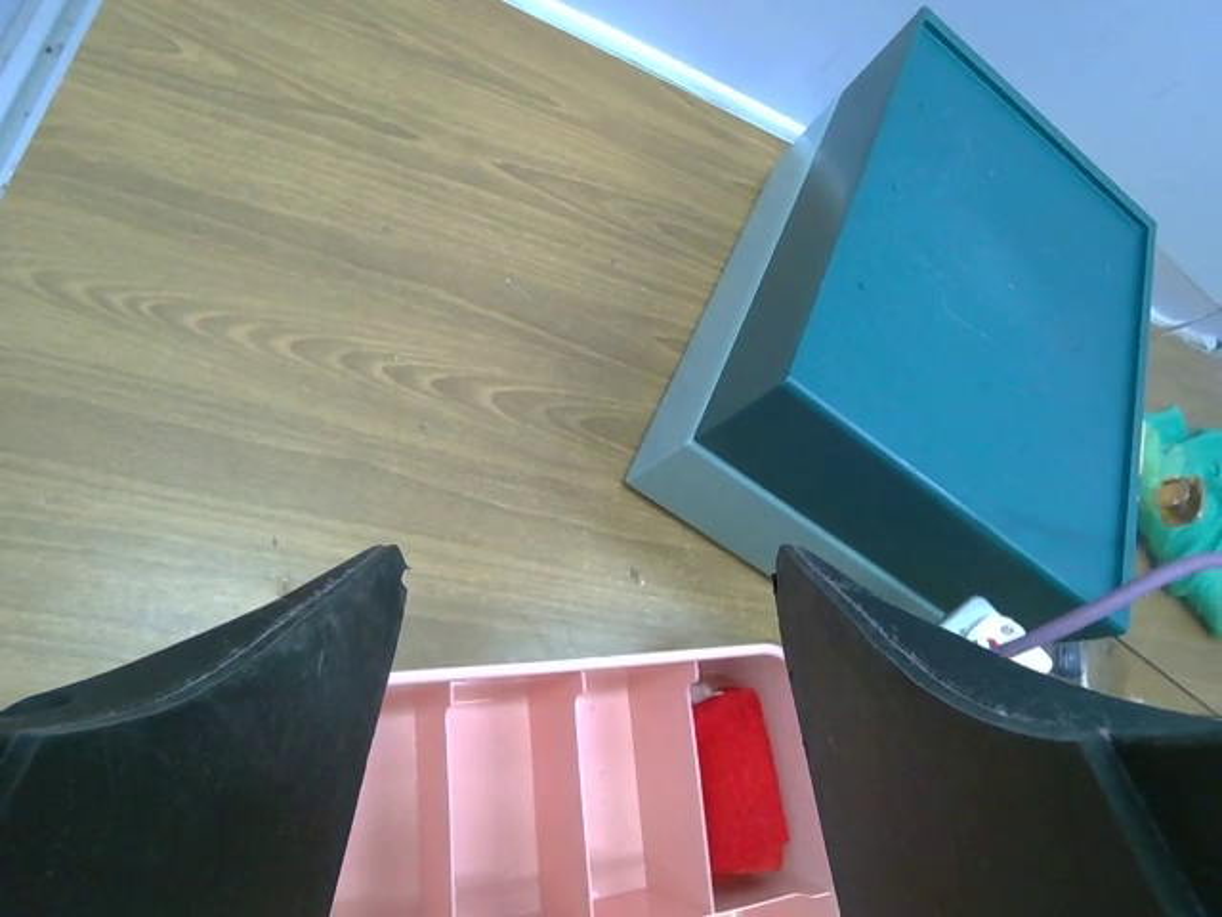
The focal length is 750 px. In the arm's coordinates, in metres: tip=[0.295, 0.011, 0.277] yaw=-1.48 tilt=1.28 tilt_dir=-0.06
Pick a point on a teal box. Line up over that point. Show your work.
Teal box: at (923, 383)
Going straight down, the gripper lands at: (373, 680)
Error right in the image ≈ 0.222 m
Error up in the image ≈ 0.134 m
Image right, in the arm's axes = (cos(yaw), sin(yaw)) = (cos(-1.48), sin(-1.48)) = (0.091, -0.996)
Image up, in the arm's axes = (-sin(yaw), cos(yaw)) = (0.996, 0.091)
Move = error right * image right + error up * image up = 0.222 * (0.091, -0.996) + 0.134 * (0.996, 0.091) = (0.154, -0.209) m
Target = tip + move = (0.295, 0.011) + (0.154, -0.209) = (0.449, -0.198) m
Length of the move = sqrt(0.154^2 + (-0.209)^2) = 0.260 m
Lined up to begin with (within 0.02 m)? 0.260 >= 0.02, so no
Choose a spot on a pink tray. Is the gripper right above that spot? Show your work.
Pink tray: at (531, 791)
Going straight down, the gripper lands at: (373, 680)
Error right in the image ≈ 0.086 m
Error up in the image ≈ -0.053 m
Image right, in the arm's axes = (cos(yaw), sin(yaw)) = (cos(-1.48), sin(-1.48)) = (0.091, -0.996)
Image up, in the arm's axes = (-sin(yaw), cos(yaw)) = (0.996, 0.091)
Move = error right * image right + error up * image up = 0.086 * (0.091, -0.996) + (-0.053) * (0.996, 0.091) = (-0.045, -0.090) m
Target = tip + move = (0.295, 0.011) + (-0.045, -0.090) = (0.250, -0.079) m
Length of the move = sqrt((-0.045)^2 + (-0.090)^2) = 0.101 m
Lined up (within 0.02 m)? 0.101 >= 0.02, so no
